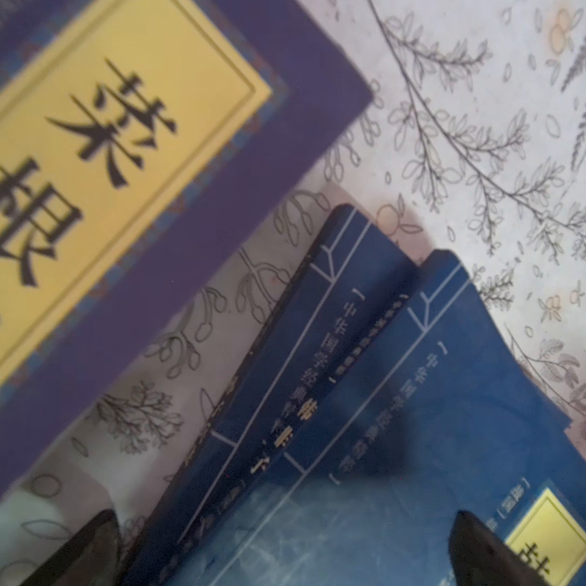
lateral and vertical fingertip move to the navy book near (354,270) ... Right 1.8 cm; up 5.4 cm.
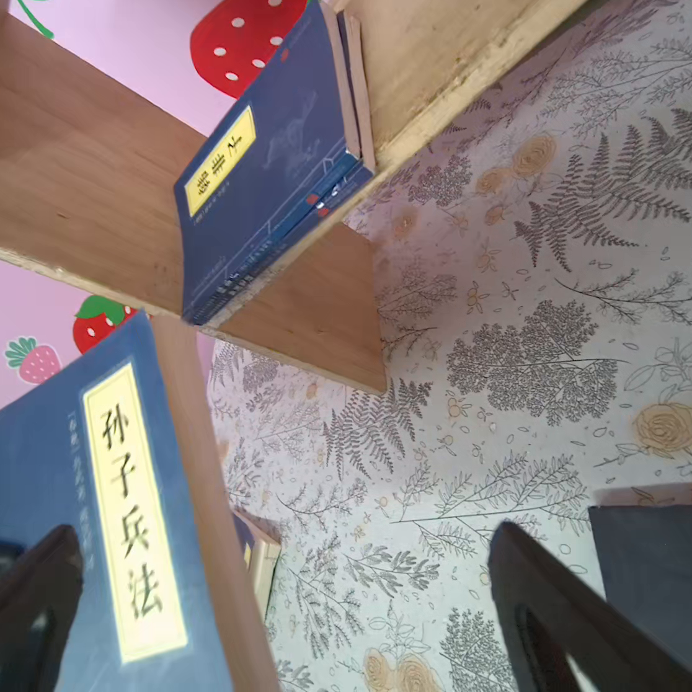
lateral and vertical fingertip move to the shelved navy book near (283,161) ... Left 0.4 cm; up 5.2 cm.
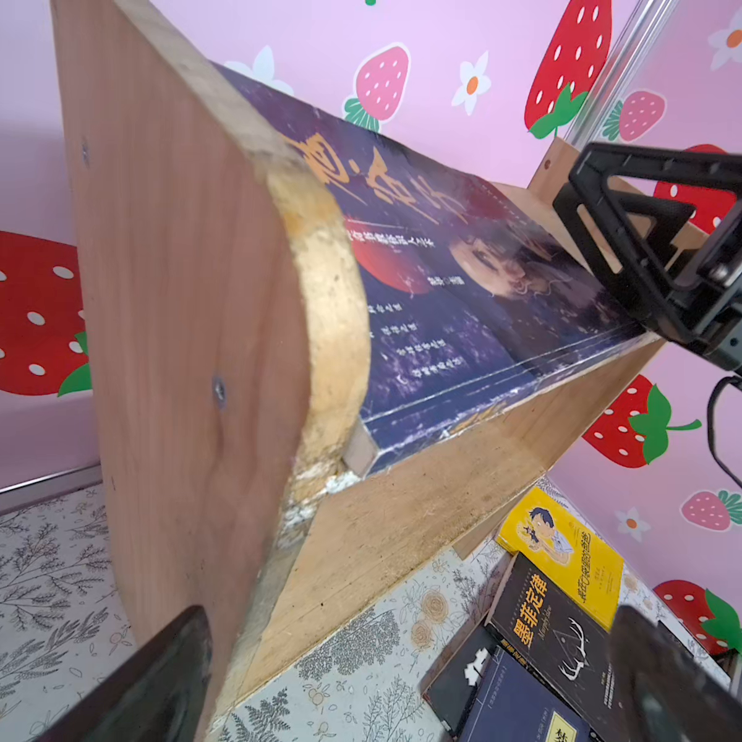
lateral and vertical fingertip move to the navy book near (494,318) ... Right 3.0 cm; up 3.8 cm.
